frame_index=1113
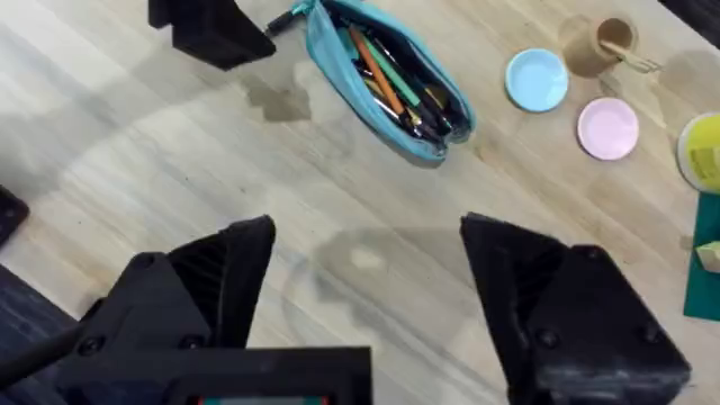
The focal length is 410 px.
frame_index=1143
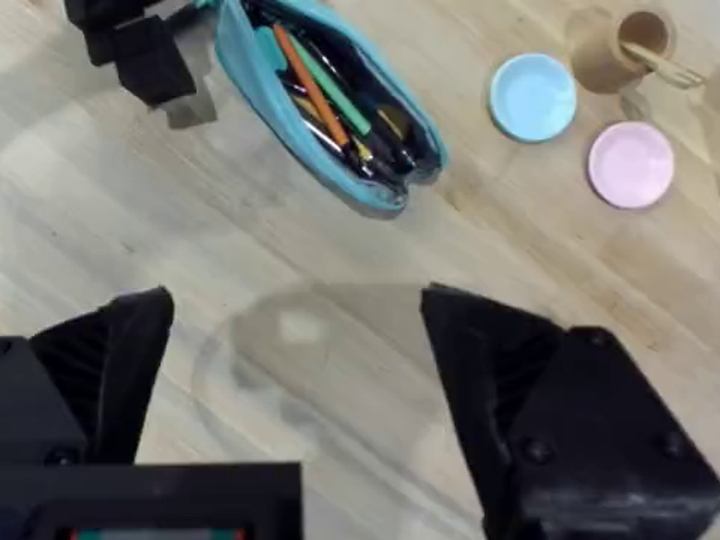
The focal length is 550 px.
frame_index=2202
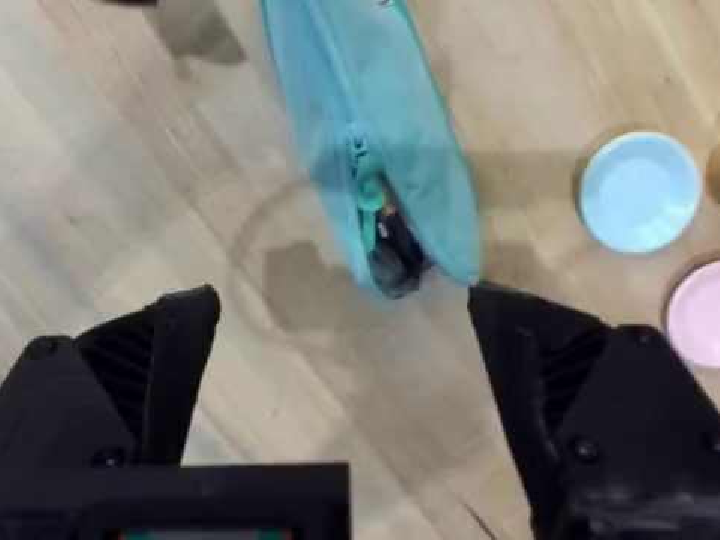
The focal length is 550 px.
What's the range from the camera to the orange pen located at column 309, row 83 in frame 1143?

45.7 centimeters.

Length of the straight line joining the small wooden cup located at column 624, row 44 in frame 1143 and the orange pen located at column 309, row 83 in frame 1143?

27.2 centimeters.

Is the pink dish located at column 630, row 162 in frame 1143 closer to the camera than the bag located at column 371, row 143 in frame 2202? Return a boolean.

False

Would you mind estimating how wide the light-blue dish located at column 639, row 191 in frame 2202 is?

8.2 centimeters.

